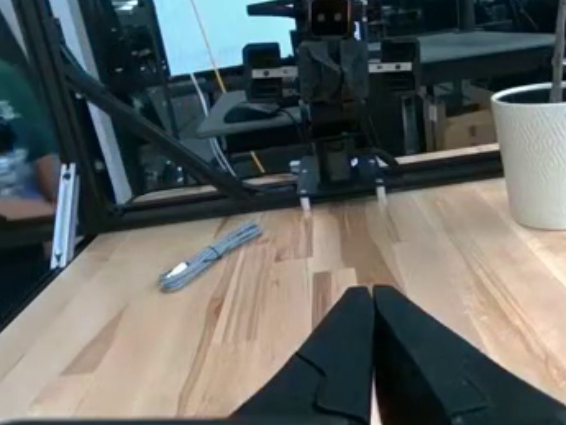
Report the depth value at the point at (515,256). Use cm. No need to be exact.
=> Depth: 50 centimetres.
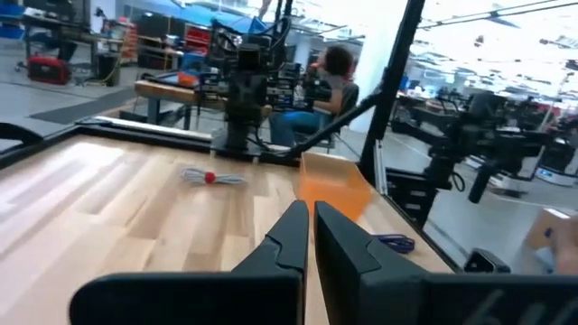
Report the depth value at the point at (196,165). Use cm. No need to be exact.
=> Depth: 66 centimetres.
